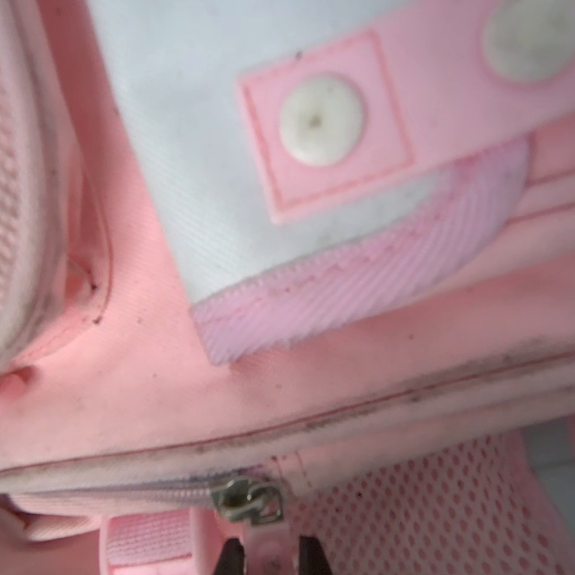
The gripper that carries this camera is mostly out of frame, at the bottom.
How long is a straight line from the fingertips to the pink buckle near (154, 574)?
29 mm
